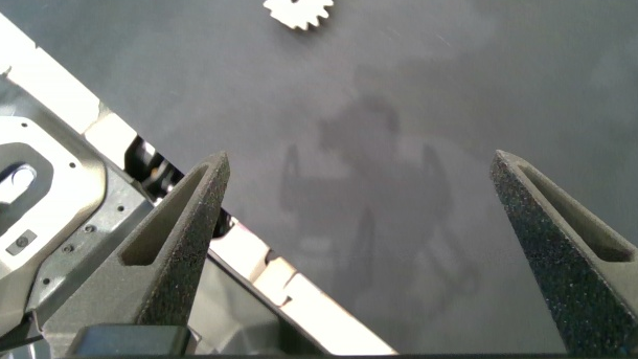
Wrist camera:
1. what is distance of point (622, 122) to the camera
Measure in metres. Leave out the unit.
0.230
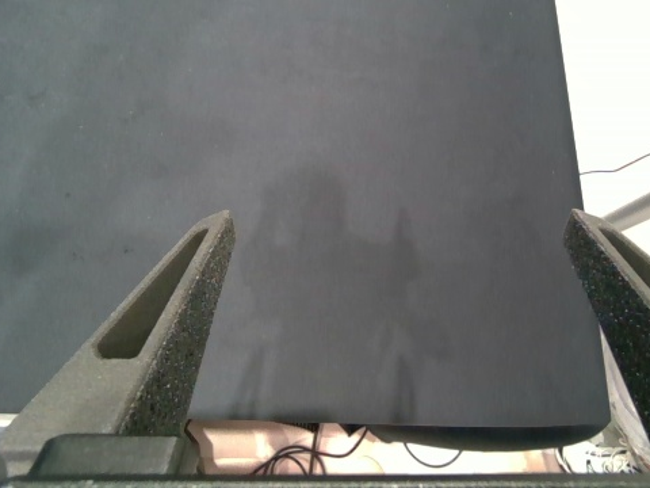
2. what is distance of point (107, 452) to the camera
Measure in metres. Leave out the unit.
0.062
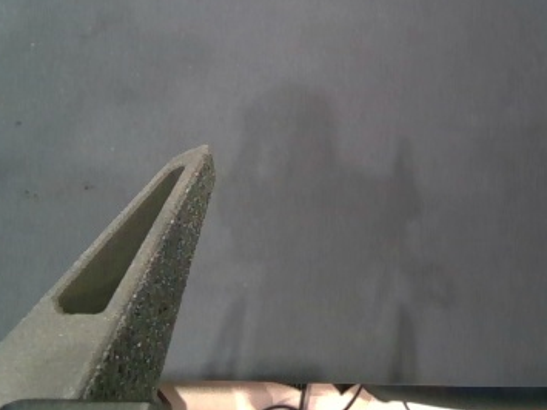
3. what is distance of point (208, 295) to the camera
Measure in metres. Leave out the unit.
0.312
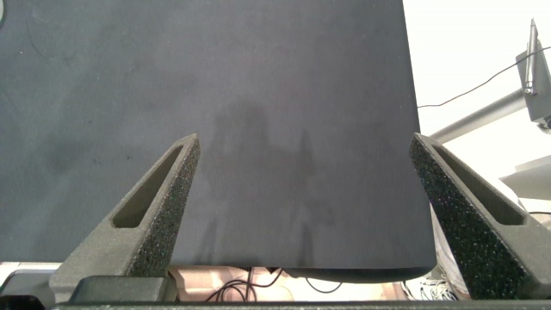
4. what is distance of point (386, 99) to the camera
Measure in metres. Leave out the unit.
0.392
